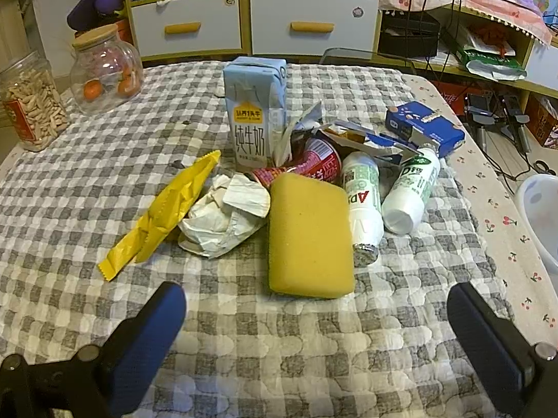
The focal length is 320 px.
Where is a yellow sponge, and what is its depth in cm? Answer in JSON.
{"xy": [309, 227], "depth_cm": 21.6}
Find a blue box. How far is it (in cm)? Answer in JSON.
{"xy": [420, 126], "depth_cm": 36.0}
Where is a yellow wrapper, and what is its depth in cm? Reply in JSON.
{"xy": [170, 206], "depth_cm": 21.9}
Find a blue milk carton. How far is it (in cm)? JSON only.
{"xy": [252, 82], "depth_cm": 25.1}
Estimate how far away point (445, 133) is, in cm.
35.2
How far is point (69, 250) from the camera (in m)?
0.236
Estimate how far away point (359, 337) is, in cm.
21.1
